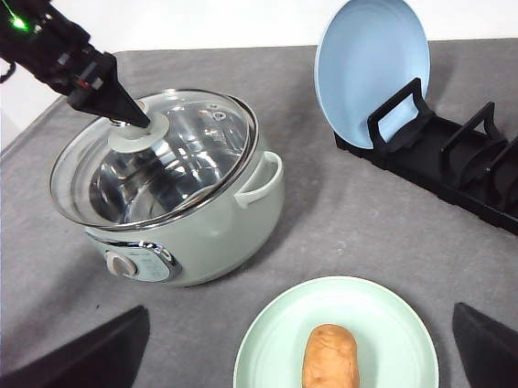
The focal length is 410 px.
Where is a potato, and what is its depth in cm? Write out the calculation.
Pixel: (331, 374)
Edges: (302, 374), (358, 374)
Span in pixels = 358 - 302 = 56 px
Actual span ≈ 5.1 cm
Distance from the camera = focal length · actual span / span in pixels = 410 · 5.1 / 56 = 37.3 cm
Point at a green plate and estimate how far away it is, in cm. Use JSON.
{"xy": [275, 367], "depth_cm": 43.4}
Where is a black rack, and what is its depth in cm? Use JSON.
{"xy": [457, 164], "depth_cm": 54.2}
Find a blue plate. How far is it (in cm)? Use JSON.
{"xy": [374, 68], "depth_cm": 58.2}
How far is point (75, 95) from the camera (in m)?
0.403
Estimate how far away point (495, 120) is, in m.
0.600
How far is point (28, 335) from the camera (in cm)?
54.5
